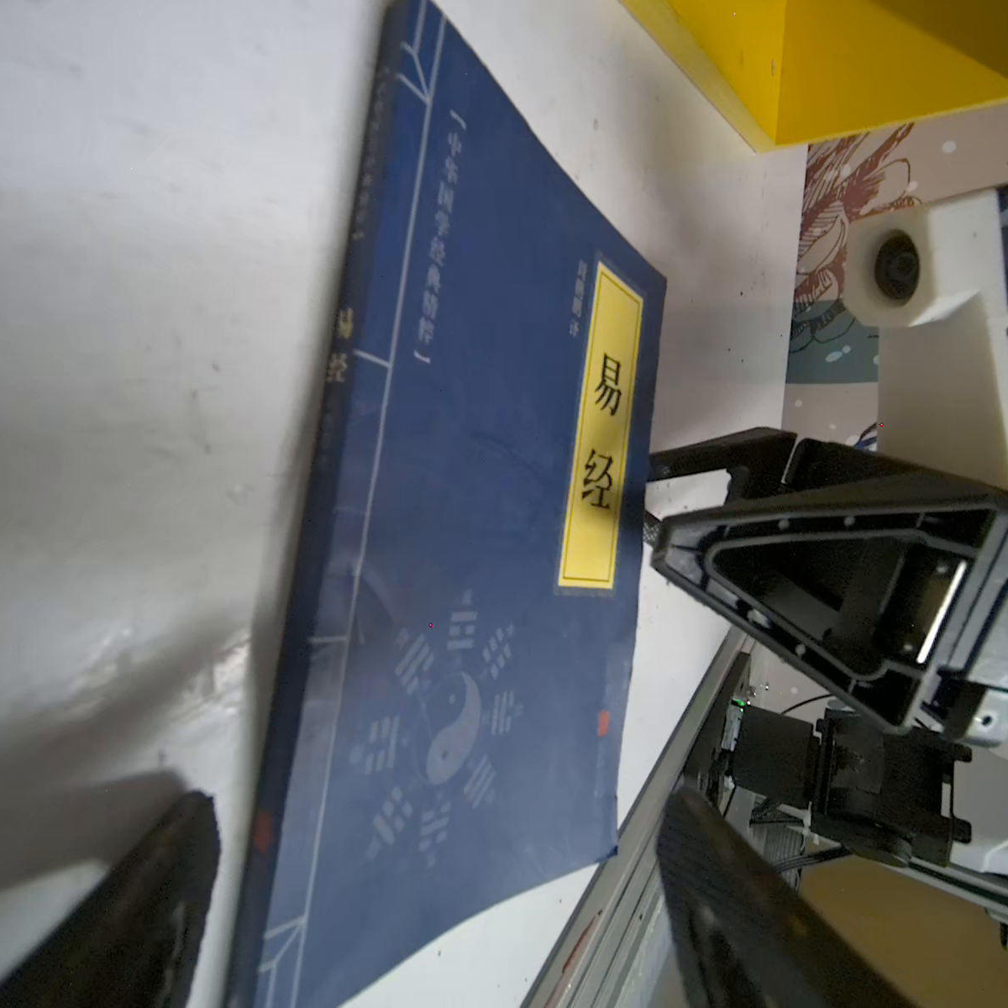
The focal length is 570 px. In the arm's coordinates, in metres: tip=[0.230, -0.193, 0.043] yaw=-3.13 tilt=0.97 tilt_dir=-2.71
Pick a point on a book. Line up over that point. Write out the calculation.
Book: at (459, 621)
Where the gripper would land: (334, 768)
Error right in the image ≈ 0.037 m
Error up in the image ≈ 0.018 m
Image right, in the arm's axes = (cos(yaw), sin(yaw)) = (cos(-3.13), sin(-3.13)) = (-1.000, -0.012)
Image up, in the arm's axes = (-sin(yaw), cos(yaw)) = (0.012, -1.000)
Move = error right * image right + error up * image up = 0.037 * (-1.000, -0.012) + 0.018 * (0.012, -1.000) = (-0.037, -0.018) m
Goal = tip + move = (0.230, -0.193) + (-0.037, -0.018) = (0.193, -0.211) m
Length of the move = sqrt((-0.037)^2 + (-0.018)^2) = 0.041 m
Lined up before moving (within 0.02 m)? 0.041 >= 0.02, so no
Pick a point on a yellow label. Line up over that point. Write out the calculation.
Yellow label: at (588, 558)
Where the gripper would land: (334, 768)
Error right in the image ≈ 0.101 m
Error up in the image ≈ 0.020 m
Image right, in the arm's axes = (cos(yaw), sin(yaw)) = (cos(-3.13), sin(-3.13)) = (-1.000, -0.012)
Image up, in the arm's axes = (-sin(yaw), cos(yaw)) = (0.012, -1.000)
Move = error right * image right + error up * image up = 0.101 * (-1.000, -0.012) + 0.020 * (0.012, -1.000) = (-0.101, -0.021) m
Goal = tip + move = (0.230, -0.193) + (-0.101, -0.021) = (0.129, -0.214) m
Length of the move = sqrt((-0.101)^2 + (-0.021)^2) = 0.103 m
Lined up before moving (within 0.02 m)? 0.103 >= 0.02, so no
